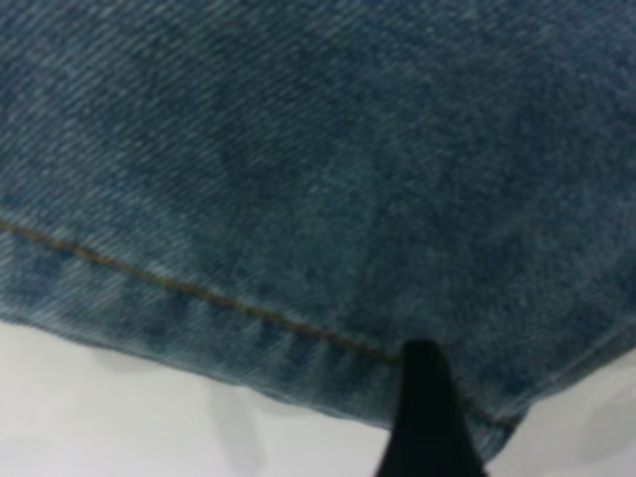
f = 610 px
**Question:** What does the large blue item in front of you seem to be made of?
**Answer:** It seems to be made of denim.

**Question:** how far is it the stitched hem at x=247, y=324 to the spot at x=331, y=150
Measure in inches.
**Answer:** 1.6 inches.

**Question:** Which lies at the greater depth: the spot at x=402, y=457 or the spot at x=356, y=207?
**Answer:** The spot at x=356, y=207.

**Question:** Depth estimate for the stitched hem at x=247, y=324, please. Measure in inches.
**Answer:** 4.9 inches.

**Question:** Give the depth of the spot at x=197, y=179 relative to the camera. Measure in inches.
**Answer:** 4.7 inches.

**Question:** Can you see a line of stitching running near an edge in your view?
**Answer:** Yes, an orange-brown one.

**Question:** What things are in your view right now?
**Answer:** I can see a piece of blue denim with a stitched hem, a pale surface beneath it, and a dark, blurry finger-like shape at the bottom edge.

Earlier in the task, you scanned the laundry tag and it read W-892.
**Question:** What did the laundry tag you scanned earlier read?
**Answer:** W-892

